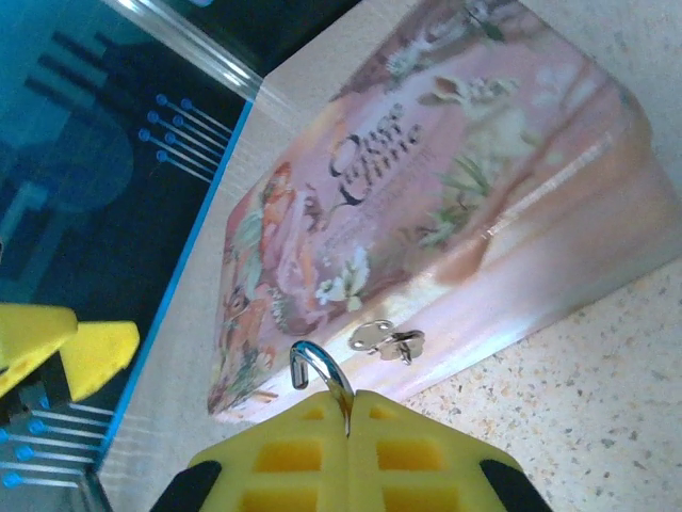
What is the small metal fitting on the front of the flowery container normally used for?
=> It is used to fasten the lid shut.
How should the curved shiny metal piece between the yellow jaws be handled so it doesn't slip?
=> Keep a firm, steady grip on it and move it slowly so it doesn't twist or drop out.
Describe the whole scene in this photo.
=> A pink container decorated with flowers and dark lettering sits closed on a pale speckled surface. Yellow gripper jaws hold a curved, shiny metal piece near its front. To the left is a dark blue area with a bright blue edge and lines ending in blue dots, with more yellow shapes in front of it.
Where along the depth axis is the point at (320, 368), counting from the camera?
=> approximately 3.7 inches
